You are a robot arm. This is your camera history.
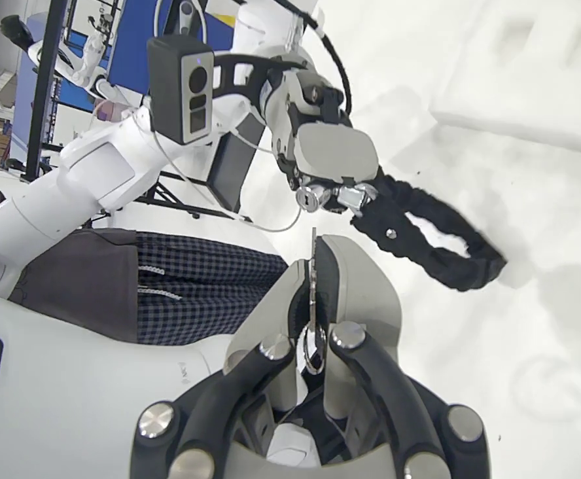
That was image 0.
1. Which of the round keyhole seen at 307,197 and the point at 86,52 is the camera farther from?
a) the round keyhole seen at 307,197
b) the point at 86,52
b
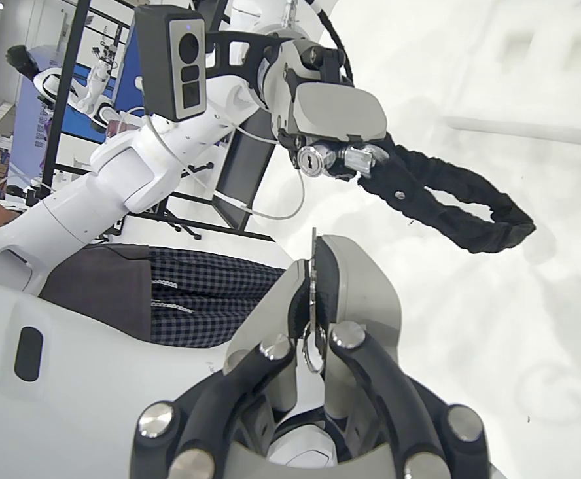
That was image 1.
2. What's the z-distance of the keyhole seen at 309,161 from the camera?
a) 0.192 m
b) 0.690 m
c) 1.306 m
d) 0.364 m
a
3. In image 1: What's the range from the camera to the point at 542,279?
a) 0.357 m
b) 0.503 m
a
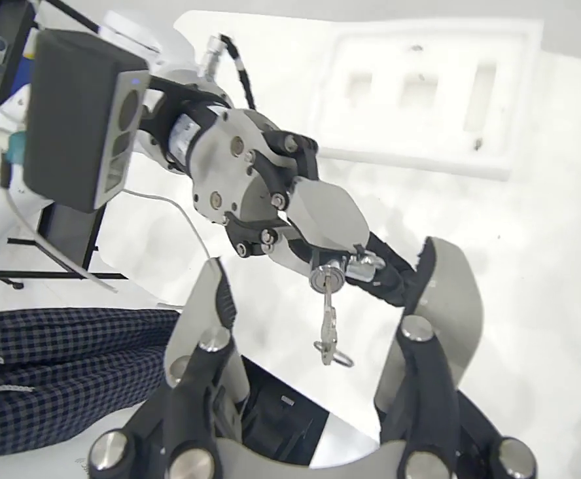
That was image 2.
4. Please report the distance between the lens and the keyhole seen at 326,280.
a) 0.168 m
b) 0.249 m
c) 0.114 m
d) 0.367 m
a
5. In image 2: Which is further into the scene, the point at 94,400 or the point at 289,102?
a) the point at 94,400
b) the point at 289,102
a
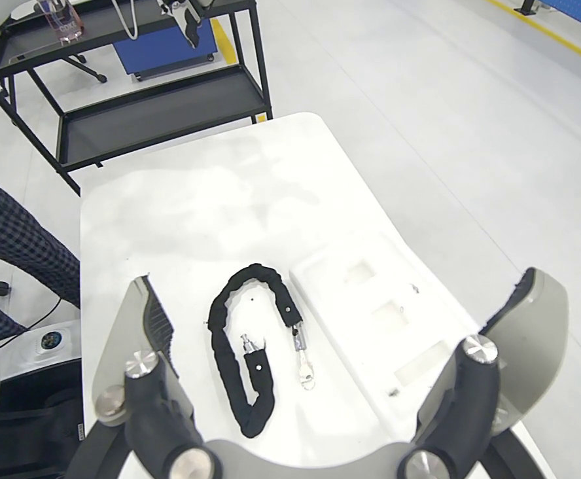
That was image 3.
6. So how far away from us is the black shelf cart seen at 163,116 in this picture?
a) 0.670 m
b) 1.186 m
b
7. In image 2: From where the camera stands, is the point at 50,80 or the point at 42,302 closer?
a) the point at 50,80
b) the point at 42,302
a
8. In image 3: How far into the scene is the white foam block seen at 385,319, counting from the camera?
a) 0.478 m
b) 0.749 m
a
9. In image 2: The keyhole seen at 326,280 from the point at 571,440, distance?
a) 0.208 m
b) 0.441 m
b
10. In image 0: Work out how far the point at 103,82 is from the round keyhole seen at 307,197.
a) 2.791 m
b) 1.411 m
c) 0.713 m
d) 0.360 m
a
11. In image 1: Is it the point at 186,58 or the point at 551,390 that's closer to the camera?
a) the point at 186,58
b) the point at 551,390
a
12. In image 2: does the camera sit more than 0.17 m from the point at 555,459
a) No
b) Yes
b
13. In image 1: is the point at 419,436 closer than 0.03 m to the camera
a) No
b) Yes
a
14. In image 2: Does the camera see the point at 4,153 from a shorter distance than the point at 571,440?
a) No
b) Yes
b
